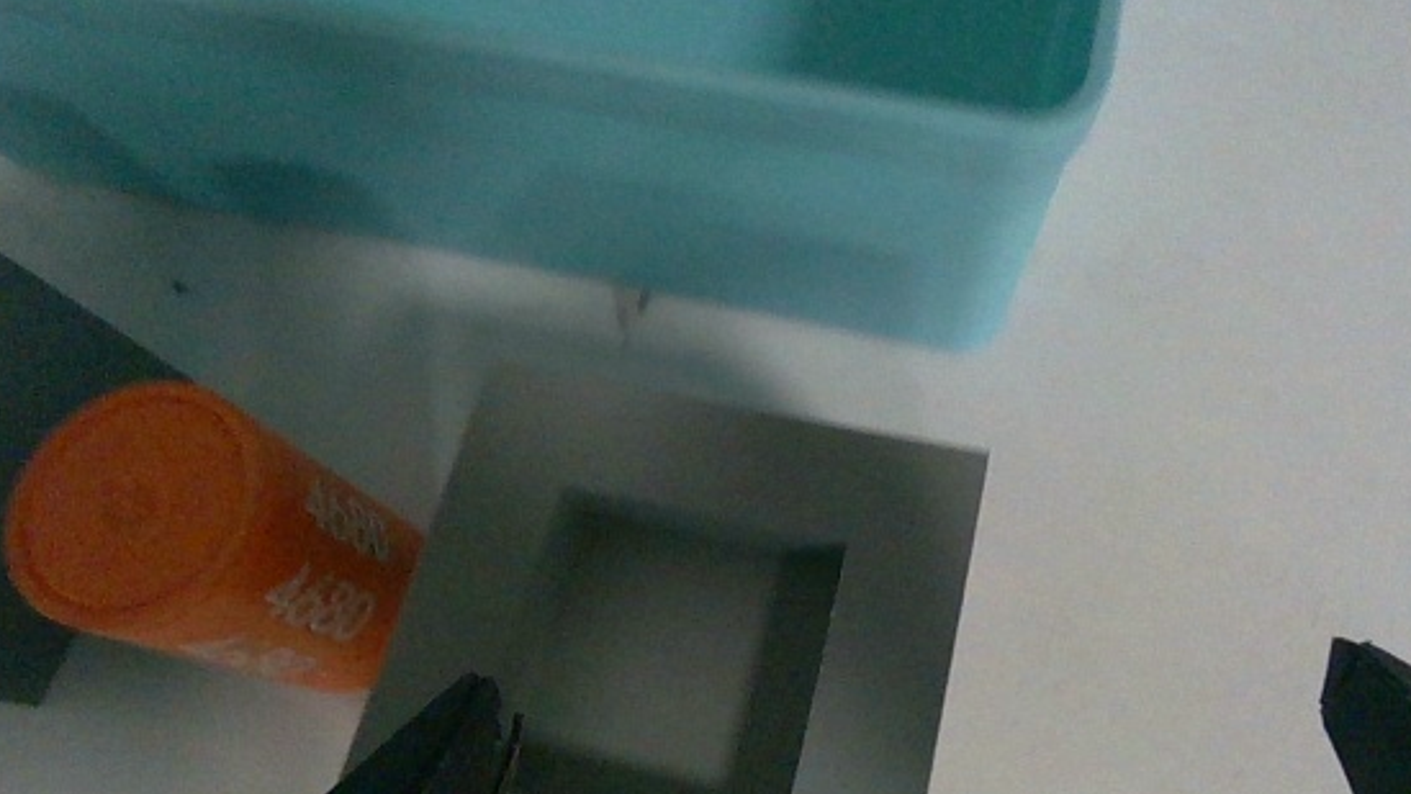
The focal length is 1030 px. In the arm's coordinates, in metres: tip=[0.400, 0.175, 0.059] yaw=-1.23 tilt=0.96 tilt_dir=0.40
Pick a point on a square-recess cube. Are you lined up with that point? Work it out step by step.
Square-recess cube: pixel (880, 597)
Going straight down, the gripper lands at: (871, 759)
Gap right in the picture ≈ 0.002 m
Gap up in the picture ≈ 0.024 m
Picture right, in the arm's axes = (cos(yaw), sin(yaw)) = (cos(-1.23), sin(-1.23)) = (0.334, -0.942)
Picture up, in the arm's axes = (-sin(yaw), cos(yaw)) = (0.942, 0.334)
Move = gap right * picture right + gap up * picture up = 0.002 * (0.334, -0.942) + 0.024 * (0.942, 0.334) = (0.023, 0.006) m
Target = tip + move = (0.400, 0.175) + (0.023, 0.006) = (0.423, 0.181) m
Length of the move = sqrt(0.023^2 + 0.006^2) = 0.024 m
Lined up (within 0.02 m)? 0.024 >= 0.02, so no
